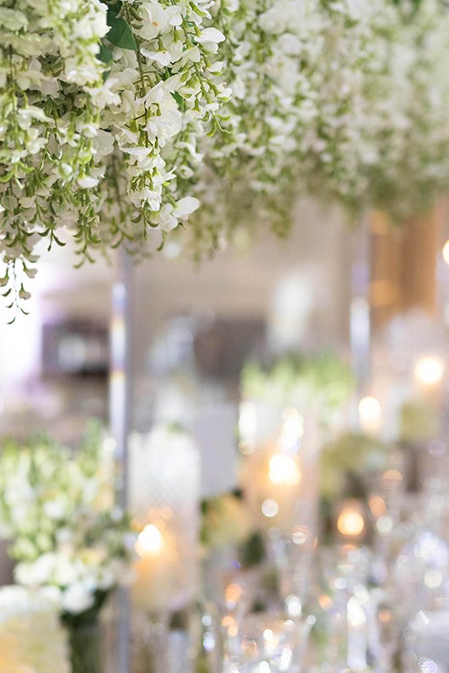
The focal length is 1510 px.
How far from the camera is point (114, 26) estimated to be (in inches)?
58.5

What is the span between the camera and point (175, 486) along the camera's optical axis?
9.21 ft

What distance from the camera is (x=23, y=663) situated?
2.07 metres

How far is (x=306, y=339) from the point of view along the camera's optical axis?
11.0 m

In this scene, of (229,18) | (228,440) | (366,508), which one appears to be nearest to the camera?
(229,18)

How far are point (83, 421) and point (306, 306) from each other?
3.83 metres

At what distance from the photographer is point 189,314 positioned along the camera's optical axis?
1036 centimetres

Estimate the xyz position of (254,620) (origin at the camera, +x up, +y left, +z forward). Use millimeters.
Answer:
(-412, -45, 2180)

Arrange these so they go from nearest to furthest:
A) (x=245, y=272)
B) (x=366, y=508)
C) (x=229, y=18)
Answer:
(x=229, y=18), (x=366, y=508), (x=245, y=272)

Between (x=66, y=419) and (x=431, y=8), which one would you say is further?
(x=66, y=419)

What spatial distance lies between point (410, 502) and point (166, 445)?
77cm

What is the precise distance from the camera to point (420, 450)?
200 inches

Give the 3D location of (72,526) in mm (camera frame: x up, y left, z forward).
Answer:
(-321, 256, 2538)

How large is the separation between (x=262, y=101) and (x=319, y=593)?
85cm

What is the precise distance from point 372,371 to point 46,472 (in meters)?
3.66

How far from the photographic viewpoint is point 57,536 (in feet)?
8.28

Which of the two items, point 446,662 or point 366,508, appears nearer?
point 446,662

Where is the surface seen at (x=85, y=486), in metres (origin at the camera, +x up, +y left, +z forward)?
(-0.26, 0.24, 2.60)

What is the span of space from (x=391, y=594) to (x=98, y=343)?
7.07 meters

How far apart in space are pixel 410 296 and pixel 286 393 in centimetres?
768

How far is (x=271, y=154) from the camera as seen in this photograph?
89.0 inches

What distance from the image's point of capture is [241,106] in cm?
213

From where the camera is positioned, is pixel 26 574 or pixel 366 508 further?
pixel 366 508
